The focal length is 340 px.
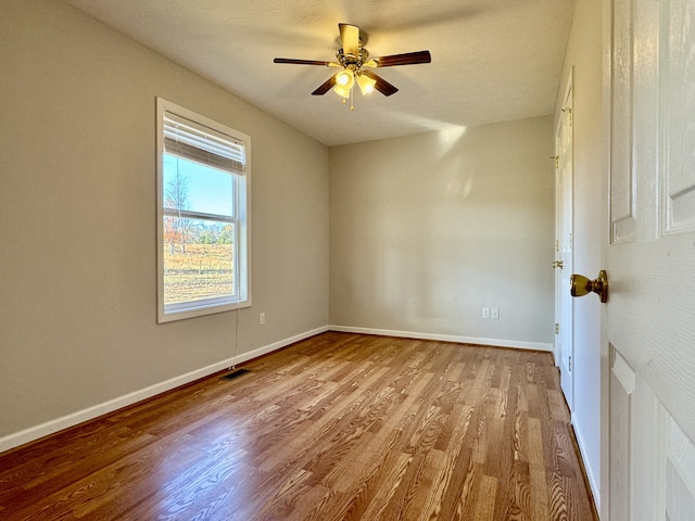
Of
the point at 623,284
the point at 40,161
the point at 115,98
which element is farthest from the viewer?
the point at 115,98

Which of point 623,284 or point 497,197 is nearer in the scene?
point 623,284

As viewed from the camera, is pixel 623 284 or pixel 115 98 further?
pixel 115 98

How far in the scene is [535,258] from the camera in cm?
371

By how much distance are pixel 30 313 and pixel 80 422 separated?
2.46 feet

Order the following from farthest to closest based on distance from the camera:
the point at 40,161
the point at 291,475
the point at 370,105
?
1. the point at 370,105
2. the point at 40,161
3. the point at 291,475

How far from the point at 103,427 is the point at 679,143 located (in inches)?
109

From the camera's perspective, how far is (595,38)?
1.49m

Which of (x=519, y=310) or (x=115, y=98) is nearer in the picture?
(x=115, y=98)

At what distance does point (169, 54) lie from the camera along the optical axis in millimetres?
2574

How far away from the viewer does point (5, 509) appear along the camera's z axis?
1.41 meters

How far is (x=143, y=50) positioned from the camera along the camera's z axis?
97.0 inches

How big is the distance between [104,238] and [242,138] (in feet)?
5.23

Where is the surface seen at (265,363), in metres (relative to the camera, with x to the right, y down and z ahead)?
(-0.80, 1.00, 3.35)

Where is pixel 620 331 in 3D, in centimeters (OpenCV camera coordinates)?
(50, 13, 63)

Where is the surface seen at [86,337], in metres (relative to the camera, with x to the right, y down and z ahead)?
(-1.63, 0.48, 2.14)

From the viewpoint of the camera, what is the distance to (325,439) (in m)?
1.95

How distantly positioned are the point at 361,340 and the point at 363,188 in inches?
78.5

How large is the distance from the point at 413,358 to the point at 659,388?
3.16 metres

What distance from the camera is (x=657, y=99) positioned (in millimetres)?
472

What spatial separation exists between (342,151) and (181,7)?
2.80m

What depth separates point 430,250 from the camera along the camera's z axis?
423cm

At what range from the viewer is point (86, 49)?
2141 millimetres
